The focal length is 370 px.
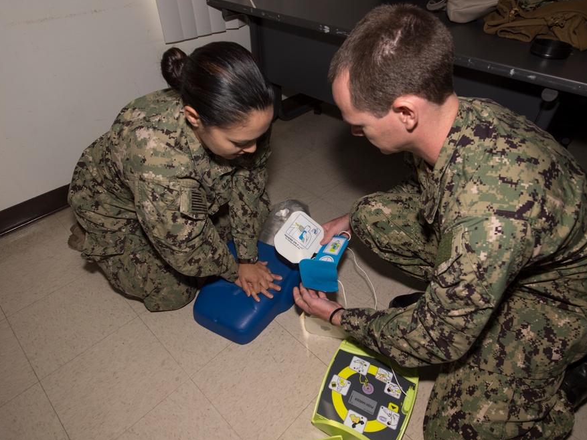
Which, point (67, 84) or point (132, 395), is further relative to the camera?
point (67, 84)

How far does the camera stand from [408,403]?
115 cm

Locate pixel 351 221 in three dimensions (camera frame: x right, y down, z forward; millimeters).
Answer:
(228, 4, 1434)

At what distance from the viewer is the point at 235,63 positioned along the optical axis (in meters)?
0.91

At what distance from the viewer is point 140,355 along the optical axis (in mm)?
1416

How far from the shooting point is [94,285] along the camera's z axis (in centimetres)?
165

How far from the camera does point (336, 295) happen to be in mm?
1582

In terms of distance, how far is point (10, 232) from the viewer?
74.0 inches

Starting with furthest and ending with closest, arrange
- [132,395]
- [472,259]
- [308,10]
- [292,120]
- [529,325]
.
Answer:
[292,120]
[308,10]
[132,395]
[529,325]
[472,259]

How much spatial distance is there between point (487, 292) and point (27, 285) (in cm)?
180

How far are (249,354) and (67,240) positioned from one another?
1.08 metres

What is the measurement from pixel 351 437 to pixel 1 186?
184 centimetres

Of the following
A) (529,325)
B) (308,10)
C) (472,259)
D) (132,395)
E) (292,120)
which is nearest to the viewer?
(472,259)

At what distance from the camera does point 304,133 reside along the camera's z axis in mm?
2504

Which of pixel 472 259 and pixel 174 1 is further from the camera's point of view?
pixel 174 1

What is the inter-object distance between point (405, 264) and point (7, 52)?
5.87 ft

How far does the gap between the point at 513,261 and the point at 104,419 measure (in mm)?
1332

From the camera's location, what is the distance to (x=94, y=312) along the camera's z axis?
1553 millimetres

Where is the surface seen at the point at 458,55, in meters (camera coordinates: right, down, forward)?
(0.59, -0.59, 1.30)

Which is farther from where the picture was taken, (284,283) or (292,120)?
(292,120)

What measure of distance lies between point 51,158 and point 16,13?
2.03 feet

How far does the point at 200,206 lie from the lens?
1.15 meters

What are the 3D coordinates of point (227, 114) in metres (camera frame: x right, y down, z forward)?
(-0.16, -0.26, 0.93)
